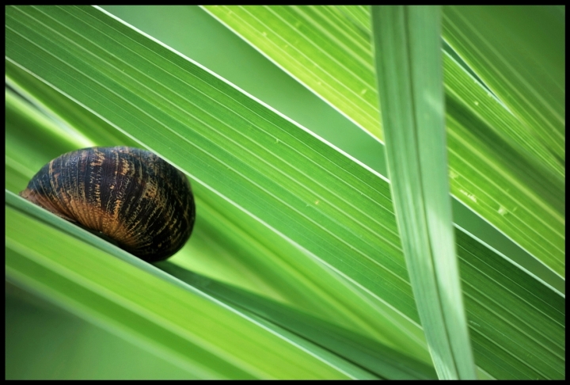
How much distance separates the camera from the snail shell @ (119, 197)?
Approximately 94 mm.
